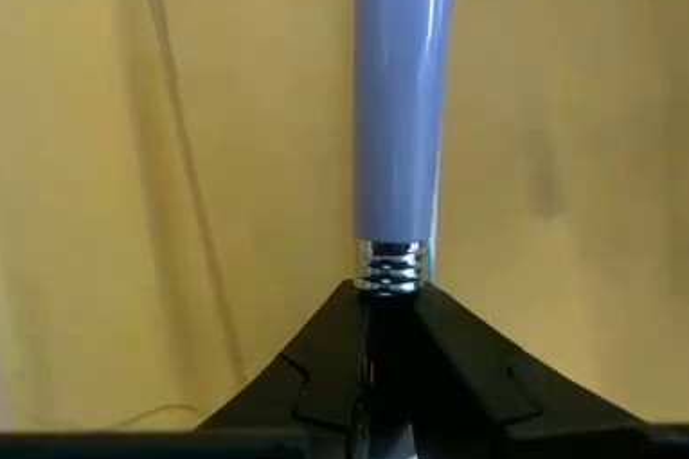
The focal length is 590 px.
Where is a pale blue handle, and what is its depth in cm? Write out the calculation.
Location: (396, 63)
Edge pixels: (357, 66), (445, 67)
Apparent span = √((445 - 357)² + (67 - 66)²) = 88 px
Real span ≈ 1.4 cm
Depth = focal length · real span / apparent span = 590 · 1.4 / 88 = 9.4 cm
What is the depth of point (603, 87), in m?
0.147
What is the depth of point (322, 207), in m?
0.136
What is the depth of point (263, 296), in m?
0.134
